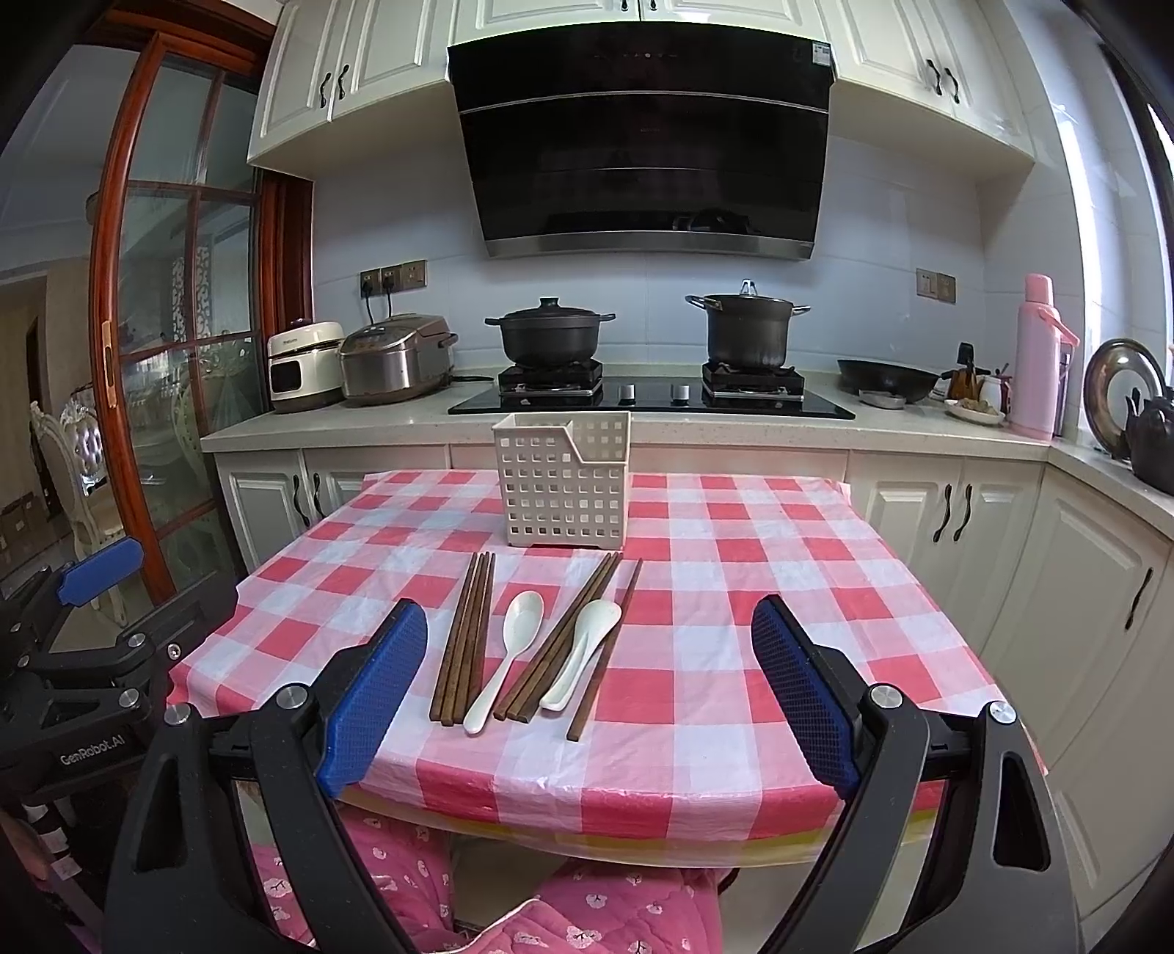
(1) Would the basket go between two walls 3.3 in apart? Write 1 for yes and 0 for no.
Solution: 0
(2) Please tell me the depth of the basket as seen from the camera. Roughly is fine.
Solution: ~19 in
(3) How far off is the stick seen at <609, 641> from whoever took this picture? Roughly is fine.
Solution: ~14 in
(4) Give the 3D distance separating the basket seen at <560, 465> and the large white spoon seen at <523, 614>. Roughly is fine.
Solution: ~7 in
